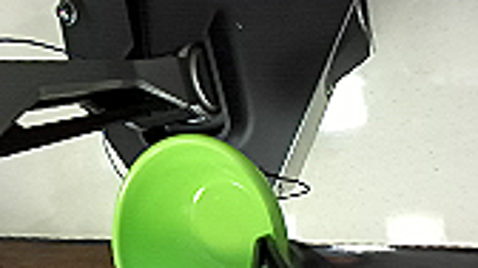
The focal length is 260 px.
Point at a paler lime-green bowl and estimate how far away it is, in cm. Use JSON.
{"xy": [194, 206], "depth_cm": 19.2}
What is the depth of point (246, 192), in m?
0.182
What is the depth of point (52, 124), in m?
0.245
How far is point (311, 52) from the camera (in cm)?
39.2
